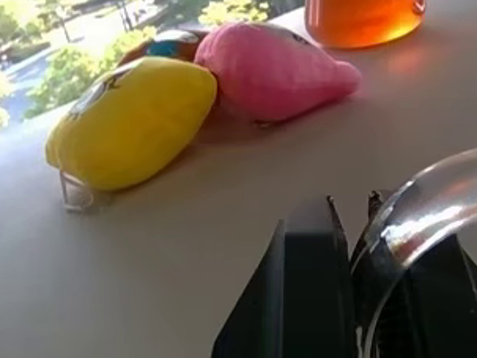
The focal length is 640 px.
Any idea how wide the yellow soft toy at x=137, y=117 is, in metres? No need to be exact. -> approximately 0.06 metres
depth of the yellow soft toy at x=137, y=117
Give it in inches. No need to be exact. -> approximately 13 inches
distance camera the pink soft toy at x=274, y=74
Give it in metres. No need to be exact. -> approximately 0.35 metres
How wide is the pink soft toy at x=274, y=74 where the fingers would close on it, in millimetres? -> approximately 52 millimetres
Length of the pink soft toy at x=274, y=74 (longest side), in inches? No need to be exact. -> approximately 3 inches
